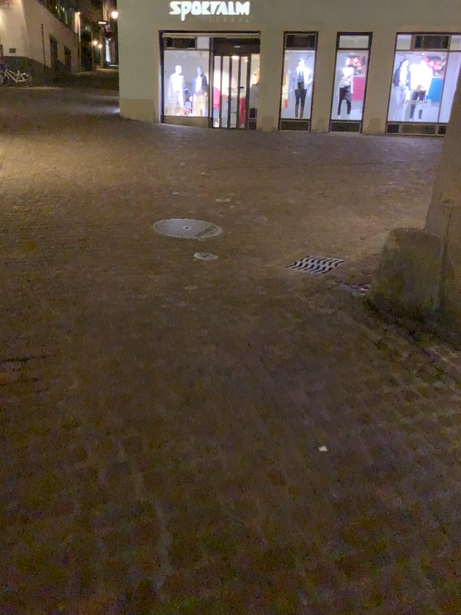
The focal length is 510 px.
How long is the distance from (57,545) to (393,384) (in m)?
1.74

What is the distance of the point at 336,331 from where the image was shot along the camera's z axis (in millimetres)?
3055

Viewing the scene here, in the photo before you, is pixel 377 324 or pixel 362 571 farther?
pixel 377 324

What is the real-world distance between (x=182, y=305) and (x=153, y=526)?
1779 mm

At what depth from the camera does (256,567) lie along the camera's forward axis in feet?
4.98

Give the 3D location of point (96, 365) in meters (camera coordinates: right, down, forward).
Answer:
(-0.66, 0.32, 2.51)

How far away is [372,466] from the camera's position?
1.99 meters

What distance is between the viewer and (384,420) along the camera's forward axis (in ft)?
7.48

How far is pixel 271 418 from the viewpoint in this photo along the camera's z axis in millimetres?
2229

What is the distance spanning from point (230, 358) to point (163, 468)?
2.97ft

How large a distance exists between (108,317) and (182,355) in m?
0.63

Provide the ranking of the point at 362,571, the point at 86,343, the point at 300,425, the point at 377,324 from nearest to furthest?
1. the point at 362,571
2. the point at 300,425
3. the point at 86,343
4. the point at 377,324

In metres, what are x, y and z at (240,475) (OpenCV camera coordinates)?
(0.04, 0.64, 1.87)

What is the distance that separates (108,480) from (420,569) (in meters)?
1.06

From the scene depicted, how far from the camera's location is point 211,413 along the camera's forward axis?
2.22m

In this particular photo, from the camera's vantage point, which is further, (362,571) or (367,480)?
(367,480)

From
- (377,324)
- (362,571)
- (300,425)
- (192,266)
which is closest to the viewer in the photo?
(362,571)

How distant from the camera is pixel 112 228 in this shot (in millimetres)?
4777

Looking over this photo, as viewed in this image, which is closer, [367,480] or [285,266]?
[367,480]

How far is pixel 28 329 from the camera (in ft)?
9.25

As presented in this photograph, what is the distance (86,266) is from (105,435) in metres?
2.04

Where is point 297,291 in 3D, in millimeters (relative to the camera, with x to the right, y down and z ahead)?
(487, -72, 3625)

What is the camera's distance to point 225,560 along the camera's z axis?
1.53 m
